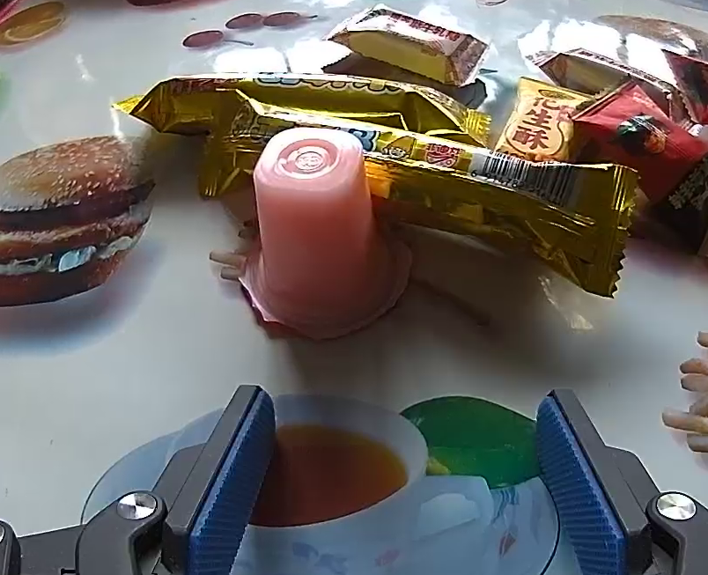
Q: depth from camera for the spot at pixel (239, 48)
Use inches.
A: 9.3 inches
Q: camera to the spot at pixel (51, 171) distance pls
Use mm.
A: 190 millimeters
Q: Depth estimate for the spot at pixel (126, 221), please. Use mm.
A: 171 millimeters
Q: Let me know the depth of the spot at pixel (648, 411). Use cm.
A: 12.1 centimeters
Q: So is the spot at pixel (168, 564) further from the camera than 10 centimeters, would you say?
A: No
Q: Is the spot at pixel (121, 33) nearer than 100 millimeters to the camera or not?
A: No
